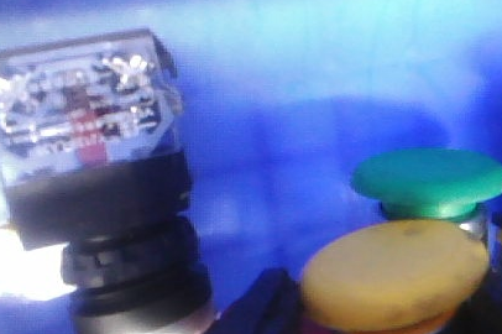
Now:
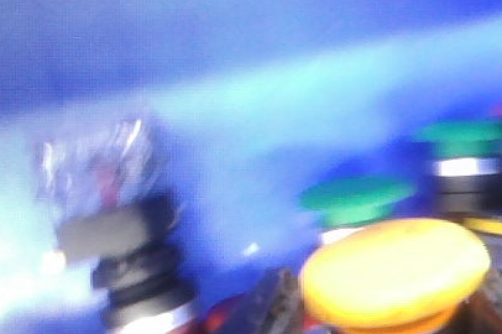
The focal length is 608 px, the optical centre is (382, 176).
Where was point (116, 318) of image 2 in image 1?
[94, 328]
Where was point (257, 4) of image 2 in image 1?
out of view
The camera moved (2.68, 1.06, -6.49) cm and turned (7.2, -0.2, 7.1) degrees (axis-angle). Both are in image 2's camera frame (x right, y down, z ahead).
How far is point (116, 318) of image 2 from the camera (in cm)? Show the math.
Same point in image 1: (94, 328)
Lens distortion: small
With the camera's turn undone = (94, 328) rotated by (-7.2, 0.2, -7.1) degrees = (111, 448)
Parallax in y = 448 − 318 = 130 px
Pixels from centre = 448 − 176 = 272 px
Depth = (focal length × move down − pixels from centre × move ahead) / parallax = (608 × 1.06 − 272 × (-6.49)) / 130 = (644.48 − (-1765.28)) / 130 = 2409.76 / 130 = 18.5 cm
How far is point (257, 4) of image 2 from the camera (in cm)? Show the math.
Same point in image 1: out of view, so can't triangulate
Depth ≈ 21.8 cm
